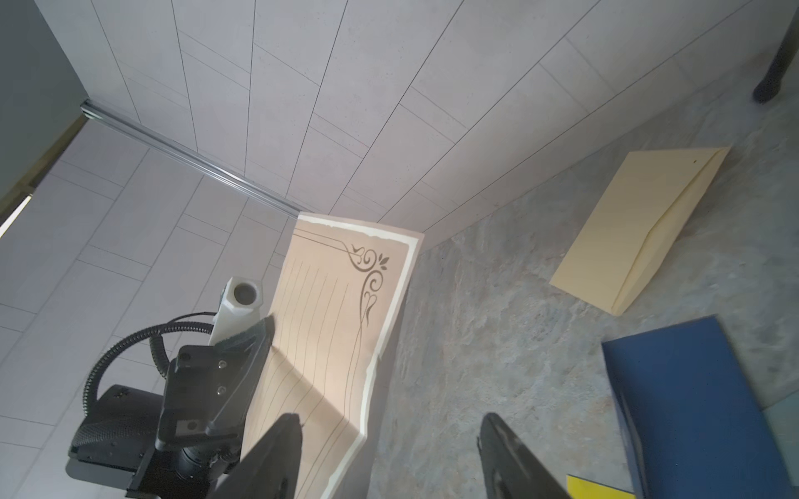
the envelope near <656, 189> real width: 0.12 m
